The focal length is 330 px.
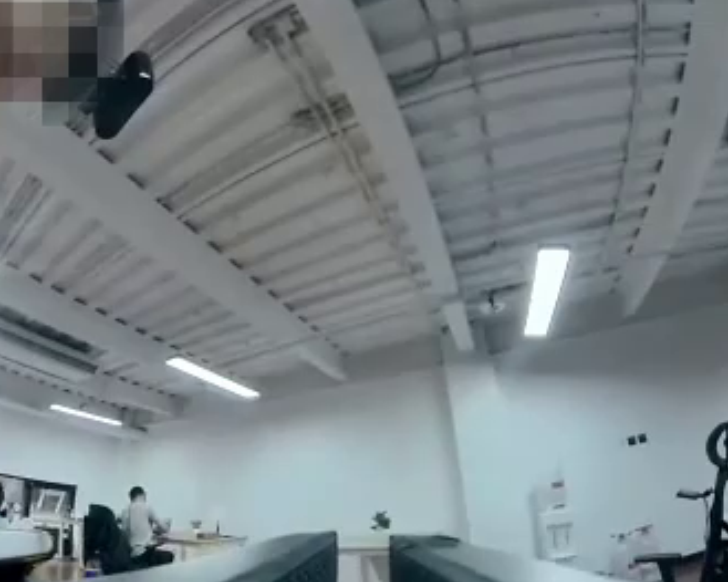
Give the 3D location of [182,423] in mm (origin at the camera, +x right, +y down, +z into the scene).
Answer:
(-2971, 2038, 4733)

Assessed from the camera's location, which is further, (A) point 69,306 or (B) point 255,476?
(B) point 255,476

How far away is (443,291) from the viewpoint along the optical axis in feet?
8.466

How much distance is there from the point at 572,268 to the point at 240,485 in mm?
4713

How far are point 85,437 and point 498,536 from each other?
658.9 centimetres

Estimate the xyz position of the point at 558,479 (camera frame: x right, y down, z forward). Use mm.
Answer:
(1745, 1581, 2388)

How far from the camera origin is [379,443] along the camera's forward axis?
138.96 inches

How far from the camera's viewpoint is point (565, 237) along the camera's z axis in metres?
2.557

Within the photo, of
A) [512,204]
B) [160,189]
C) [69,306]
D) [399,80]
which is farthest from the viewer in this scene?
[69,306]

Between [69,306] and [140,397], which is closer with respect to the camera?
[69,306]

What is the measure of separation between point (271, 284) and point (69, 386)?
12.455 feet

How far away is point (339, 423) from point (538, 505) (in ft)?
7.865

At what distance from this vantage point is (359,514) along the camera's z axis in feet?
10.448

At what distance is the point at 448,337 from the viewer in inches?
145.53

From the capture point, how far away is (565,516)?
215.8 centimetres

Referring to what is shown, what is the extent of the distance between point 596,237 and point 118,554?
4.910m

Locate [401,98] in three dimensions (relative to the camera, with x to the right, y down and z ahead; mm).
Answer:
(188, -998, 1683)

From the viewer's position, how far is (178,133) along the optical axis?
169.5 cm

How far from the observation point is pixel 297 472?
3692mm

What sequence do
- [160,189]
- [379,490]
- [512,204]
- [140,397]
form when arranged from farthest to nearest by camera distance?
1. [140,397]
2. [379,490]
3. [512,204]
4. [160,189]

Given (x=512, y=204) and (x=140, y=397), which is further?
(x=140, y=397)

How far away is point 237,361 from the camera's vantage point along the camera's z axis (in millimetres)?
3885

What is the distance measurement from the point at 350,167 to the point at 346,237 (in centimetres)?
61.6
